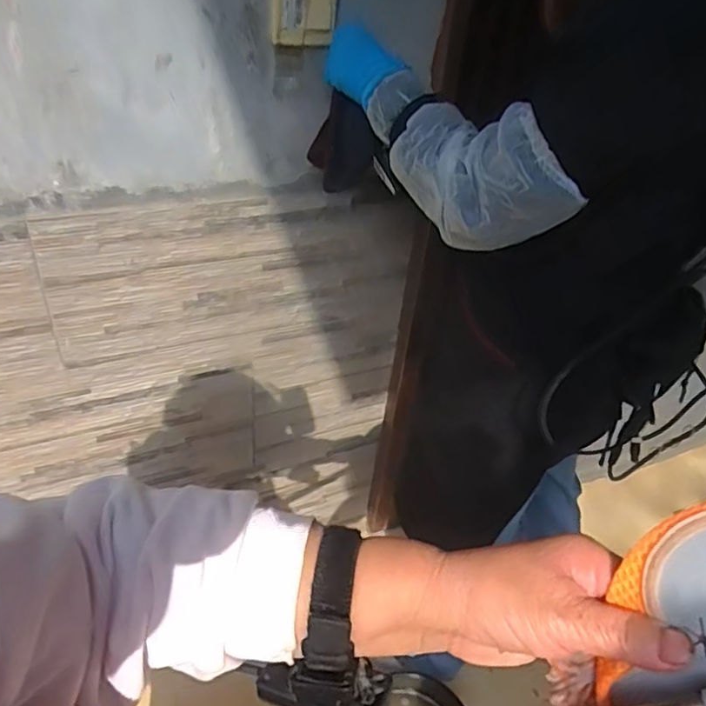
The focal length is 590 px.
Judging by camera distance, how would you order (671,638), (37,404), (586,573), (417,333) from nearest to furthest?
(671,638), (586,573), (37,404), (417,333)

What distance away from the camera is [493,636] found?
0.27 metres

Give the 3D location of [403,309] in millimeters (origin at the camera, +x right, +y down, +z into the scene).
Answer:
(91, -77, 1053)

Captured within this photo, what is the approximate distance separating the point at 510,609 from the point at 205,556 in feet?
0.47

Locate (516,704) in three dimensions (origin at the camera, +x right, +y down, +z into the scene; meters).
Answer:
(0.286, 0.613, 1.031)

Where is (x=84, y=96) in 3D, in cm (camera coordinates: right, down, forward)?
(-33.5, -32.0, 73.7)

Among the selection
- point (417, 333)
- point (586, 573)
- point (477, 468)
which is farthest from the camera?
point (417, 333)

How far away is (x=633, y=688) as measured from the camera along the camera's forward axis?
10.11 inches

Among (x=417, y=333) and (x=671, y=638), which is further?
(x=417, y=333)

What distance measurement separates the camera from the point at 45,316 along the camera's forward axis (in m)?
0.81

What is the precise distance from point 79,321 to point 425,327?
1.867ft

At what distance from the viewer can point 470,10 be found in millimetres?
793

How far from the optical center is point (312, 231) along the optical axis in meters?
0.90

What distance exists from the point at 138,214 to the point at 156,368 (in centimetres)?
25.6

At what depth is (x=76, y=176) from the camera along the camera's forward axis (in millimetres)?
744

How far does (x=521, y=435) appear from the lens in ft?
2.35

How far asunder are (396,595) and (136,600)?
0.12 meters

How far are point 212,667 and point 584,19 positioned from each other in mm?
620

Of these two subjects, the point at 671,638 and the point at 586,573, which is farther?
the point at 586,573

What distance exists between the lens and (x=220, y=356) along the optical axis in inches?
37.98

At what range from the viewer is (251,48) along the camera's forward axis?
733 mm

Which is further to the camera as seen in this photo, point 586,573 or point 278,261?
point 278,261

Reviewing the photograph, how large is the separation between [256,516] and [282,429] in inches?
32.11
